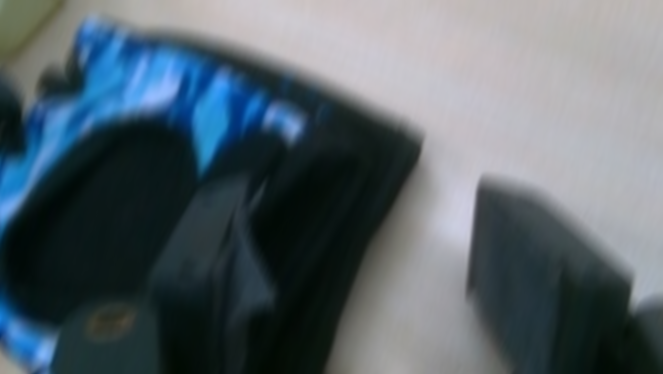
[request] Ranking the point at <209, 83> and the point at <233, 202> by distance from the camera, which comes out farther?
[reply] the point at <209, 83>
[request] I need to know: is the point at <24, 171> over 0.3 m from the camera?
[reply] no
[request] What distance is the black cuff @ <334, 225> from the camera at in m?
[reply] 0.124 m
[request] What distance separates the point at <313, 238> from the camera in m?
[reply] 0.124 m
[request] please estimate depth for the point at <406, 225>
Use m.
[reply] 0.131 m
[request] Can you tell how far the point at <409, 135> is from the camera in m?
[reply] 0.134 m
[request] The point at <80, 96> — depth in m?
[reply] 0.154 m
